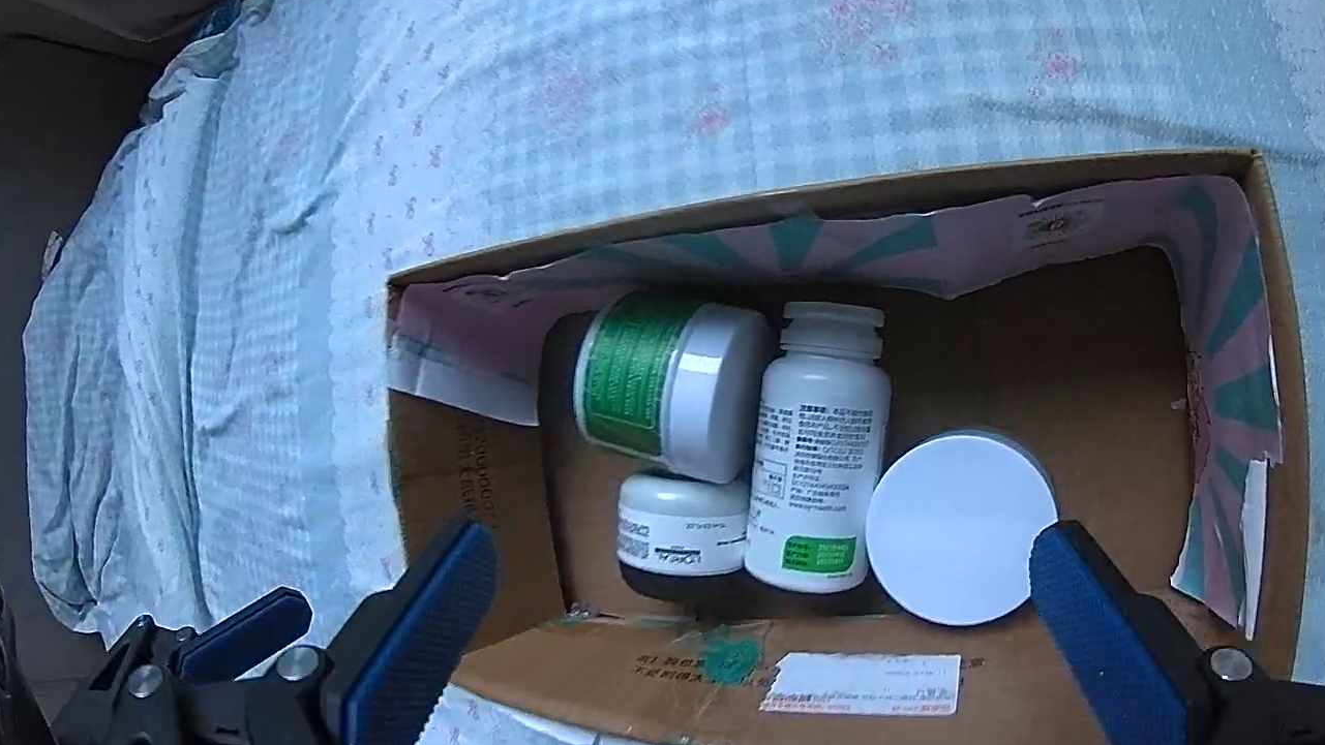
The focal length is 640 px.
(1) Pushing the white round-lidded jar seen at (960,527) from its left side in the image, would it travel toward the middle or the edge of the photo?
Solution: The edge
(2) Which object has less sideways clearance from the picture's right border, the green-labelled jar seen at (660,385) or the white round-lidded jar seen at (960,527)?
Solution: The white round-lidded jar
